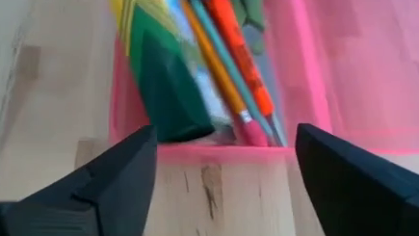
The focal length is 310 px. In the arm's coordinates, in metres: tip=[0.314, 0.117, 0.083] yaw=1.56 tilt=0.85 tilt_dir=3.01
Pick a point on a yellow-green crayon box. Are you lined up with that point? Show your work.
Yellow-green crayon box: pixel (152, 44)
Where the gripper would land, going straight down: (196, 183)
Error right in the picture ~ -0.029 m
Error up in the picture ~ 0.046 m
Picture right, in the arm's axes = (cos(yaw), sin(yaw)) = (cos(1.56), sin(1.56)) = (0.011, 1.000)
Picture up, in the arm's axes = (-sin(yaw), cos(yaw)) = (-1.000, 0.011)
Move = error right * picture right + error up * picture up = -0.029 * (0.011, 1.000) + 0.046 * (-1.000, 0.011) = (-0.046, -0.028) m
New position = tip + move = (0.314, 0.117) + (-0.046, -0.028) = (0.268, 0.089) m
Length of the move = sqrt((-0.046)**2 + (-0.028)**2) = 0.054 m
Lined up (within 0.02 m)? 0.054 >= 0.02, so no
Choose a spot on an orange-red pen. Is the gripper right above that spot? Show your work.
Orange-red pen: pixel (244, 54)
Where the gripper would land, going straight down: (196, 183)
Error right in the picture ~ 0.033 m
Error up in the picture ~ 0.089 m
Picture right, in the arm's axes = (cos(yaw), sin(yaw)) = (cos(1.56), sin(1.56)) = (0.011, 1.000)
Picture up, in the arm's axes = (-sin(yaw), cos(yaw)) = (-1.000, 0.011)
Move = error right * picture right + error up * picture up = 0.033 * (0.011, 1.000) + 0.089 * (-1.000, 0.011) = (-0.089, 0.034) m
New position = tip + move = (0.314, 0.117) + (-0.089, 0.034) = (0.225, 0.151) m
Length of the move = sqrt((-0.089)**2 + 0.034**2) = 0.095 m
Lined up (within 0.02 m)? 0.095 >= 0.02, so no
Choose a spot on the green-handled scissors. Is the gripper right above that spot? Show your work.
Green-handled scissors: pixel (253, 11)
Where the gripper would land, going straight down: (196, 183)
Error right in the picture ~ 0.043 m
Error up in the picture ~ 0.129 m
Picture right, in the arm's axes = (cos(yaw), sin(yaw)) = (cos(1.56), sin(1.56)) = (0.011, 1.000)
Picture up, in the arm's axes = (-sin(yaw), cos(yaw)) = (-1.000, 0.011)
Move = error right * picture right + error up * picture up = 0.043 * (0.011, 1.000) + 0.129 * (-1.000, 0.011) = (-0.129, 0.044) m
New position = tip + move = (0.314, 0.117) + (-0.129, 0.044) = (0.185, 0.161) m
Length of the move = sqrt((-0.129)**2 + 0.044**2) = 0.136 m
Lined up (within 0.02 m)? 0.136 >= 0.02, so no
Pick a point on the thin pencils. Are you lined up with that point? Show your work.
Thin pencils: pixel (219, 67)
Where the gripper would land, going straight down: (196, 183)
Error right in the picture ~ 0.014 m
Error up in the picture ~ 0.077 m
Picture right, in the arm's axes = (cos(yaw), sin(yaw)) = (cos(1.56), sin(1.56)) = (0.011, 1.000)
Picture up, in the arm's axes = (-sin(yaw), cos(yaw)) = (-1.000, 0.011)
Move = error right * picture right + error up * picture up = 0.014 * (0.011, 1.000) + 0.077 * (-1.000, 0.011) = (-0.077, 0.015) m
New position = tip + move = (0.314, 0.117) + (-0.077, 0.015) = (0.237, 0.132) m
Length of the move = sqrt((-0.077)**2 + 0.015**2) = 0.078 m
Lined up (within 0.02 m)? 0.078 >= 0.02, so no
